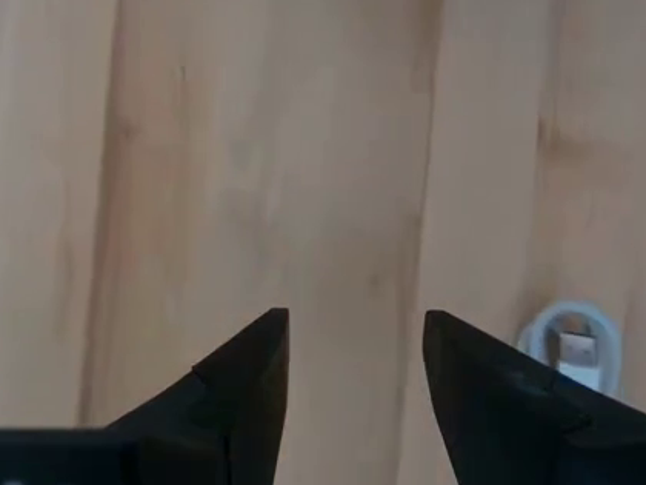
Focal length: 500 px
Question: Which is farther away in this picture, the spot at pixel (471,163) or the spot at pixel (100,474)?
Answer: the spot at pixel (471,163)

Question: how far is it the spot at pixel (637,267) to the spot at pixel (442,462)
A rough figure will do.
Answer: 13 cm

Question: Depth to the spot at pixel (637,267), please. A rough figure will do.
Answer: 23 cm

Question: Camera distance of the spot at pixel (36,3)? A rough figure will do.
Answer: 21 cm

